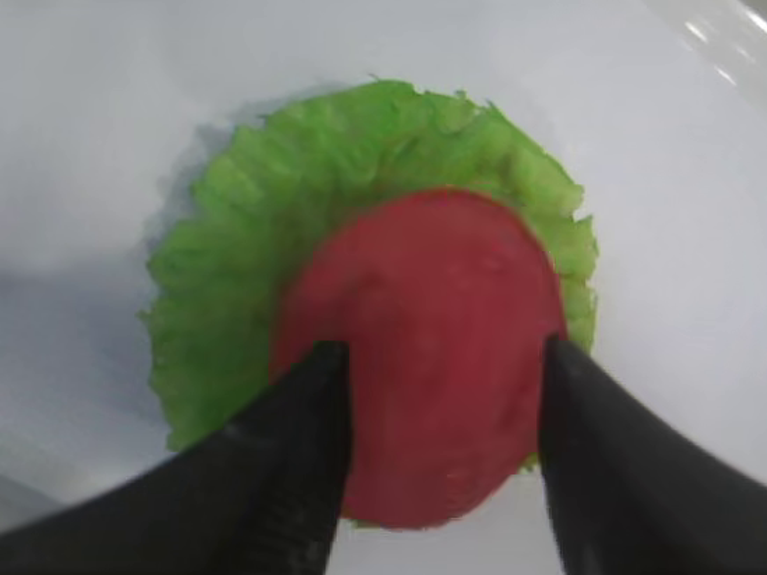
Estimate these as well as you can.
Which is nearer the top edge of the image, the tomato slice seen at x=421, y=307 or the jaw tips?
The tomato slice seen at x=421, y=307 is closer to the top edge than the jaw tips.
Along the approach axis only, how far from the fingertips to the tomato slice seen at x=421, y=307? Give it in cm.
It's 1.3 centimetres.
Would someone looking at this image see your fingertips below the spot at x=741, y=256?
Yes.
